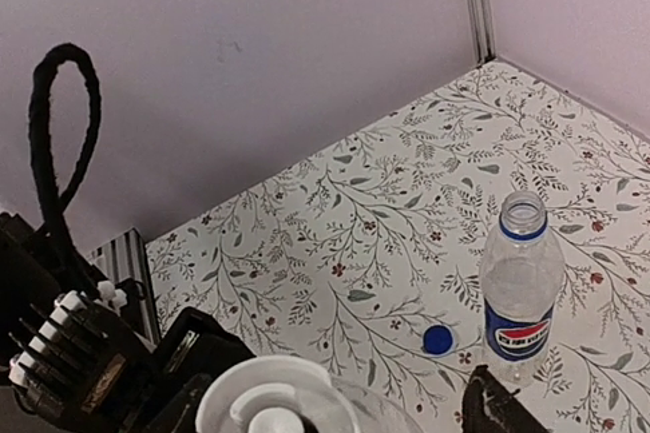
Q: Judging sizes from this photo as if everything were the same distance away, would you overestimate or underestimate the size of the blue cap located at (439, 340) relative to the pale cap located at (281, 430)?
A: underestimate
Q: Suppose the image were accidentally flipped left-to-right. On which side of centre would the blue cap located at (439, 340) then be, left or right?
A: left
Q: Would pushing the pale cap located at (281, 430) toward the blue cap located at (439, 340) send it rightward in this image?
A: yes
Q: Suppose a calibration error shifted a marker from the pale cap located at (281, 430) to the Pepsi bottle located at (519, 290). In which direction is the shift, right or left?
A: right
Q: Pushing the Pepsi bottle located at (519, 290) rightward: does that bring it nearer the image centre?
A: no
